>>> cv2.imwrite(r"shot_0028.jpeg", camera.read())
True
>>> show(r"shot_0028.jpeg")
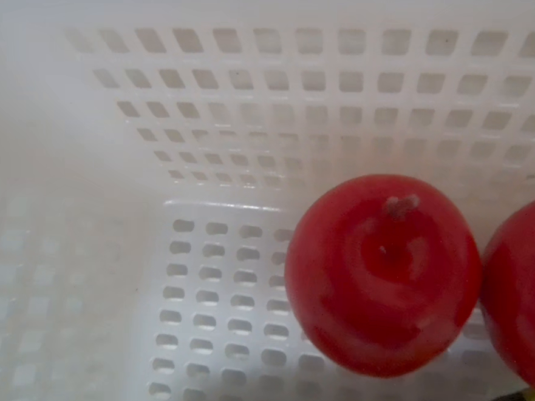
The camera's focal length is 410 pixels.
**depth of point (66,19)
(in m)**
0.108

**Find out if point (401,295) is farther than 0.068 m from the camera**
yes

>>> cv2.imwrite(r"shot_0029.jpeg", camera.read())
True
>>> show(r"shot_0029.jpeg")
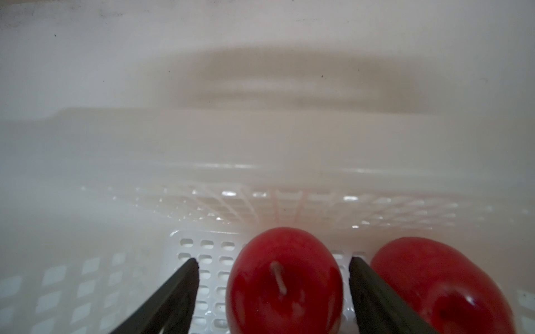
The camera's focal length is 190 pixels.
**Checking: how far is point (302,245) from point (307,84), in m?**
0.128

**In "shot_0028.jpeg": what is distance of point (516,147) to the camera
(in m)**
0.121

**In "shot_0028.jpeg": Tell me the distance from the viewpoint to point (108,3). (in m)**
0.102

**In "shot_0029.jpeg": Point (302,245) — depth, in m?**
0.083

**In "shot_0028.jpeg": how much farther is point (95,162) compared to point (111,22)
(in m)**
0.049

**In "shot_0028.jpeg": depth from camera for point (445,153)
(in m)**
0.130

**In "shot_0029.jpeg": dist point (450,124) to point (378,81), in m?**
0.064

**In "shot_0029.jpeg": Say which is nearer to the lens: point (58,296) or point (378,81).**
point (58,296)

